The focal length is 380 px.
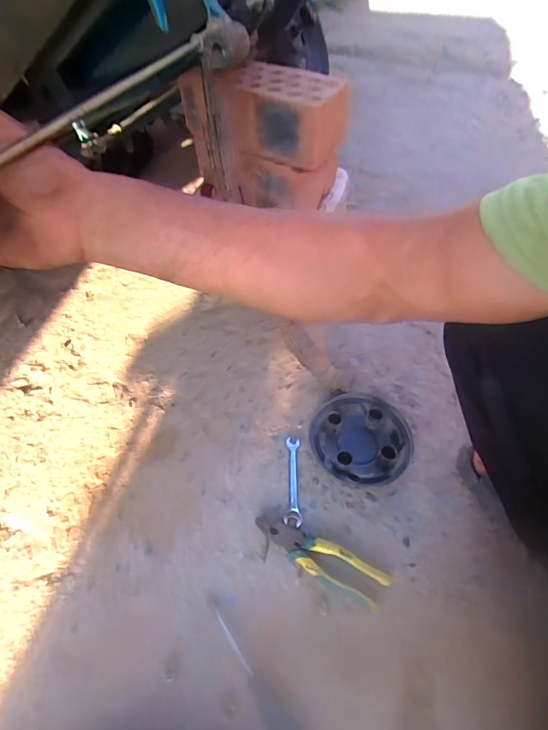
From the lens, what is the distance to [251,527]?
0.58 m

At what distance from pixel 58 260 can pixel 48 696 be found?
529mm

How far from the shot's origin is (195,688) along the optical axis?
44.9 cm

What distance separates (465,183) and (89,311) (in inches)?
46.31

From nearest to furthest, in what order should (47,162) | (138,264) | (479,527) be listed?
(47,162)
(138,264)
(479,527)

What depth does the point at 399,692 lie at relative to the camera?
0.45 meters

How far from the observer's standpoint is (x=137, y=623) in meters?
0.50

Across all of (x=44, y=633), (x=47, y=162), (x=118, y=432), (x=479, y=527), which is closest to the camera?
(x=47, y=162)

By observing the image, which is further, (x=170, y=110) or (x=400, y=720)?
(x=170, y=110)

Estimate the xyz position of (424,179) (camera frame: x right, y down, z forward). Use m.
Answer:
(0.478, -0.591, 1.216)

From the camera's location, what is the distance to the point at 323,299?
0.31 m

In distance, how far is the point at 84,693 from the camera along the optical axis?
45.9cm

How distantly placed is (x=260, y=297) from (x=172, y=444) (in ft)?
1.44

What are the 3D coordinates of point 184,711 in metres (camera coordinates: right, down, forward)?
(-0.102, 0.395, 0.435)

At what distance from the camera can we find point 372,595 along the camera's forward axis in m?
0.50

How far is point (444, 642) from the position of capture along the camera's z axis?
1.567 ft

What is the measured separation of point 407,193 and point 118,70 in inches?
33.83

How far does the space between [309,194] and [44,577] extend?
69.9 centimetres

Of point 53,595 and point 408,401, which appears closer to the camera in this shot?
point 53,595

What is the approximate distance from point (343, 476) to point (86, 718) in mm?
431

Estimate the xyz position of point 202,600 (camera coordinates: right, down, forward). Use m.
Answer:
(-0.096, 0.318, 0.515)

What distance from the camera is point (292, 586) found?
52.4cm

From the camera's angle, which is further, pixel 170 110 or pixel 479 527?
pixel 170 110
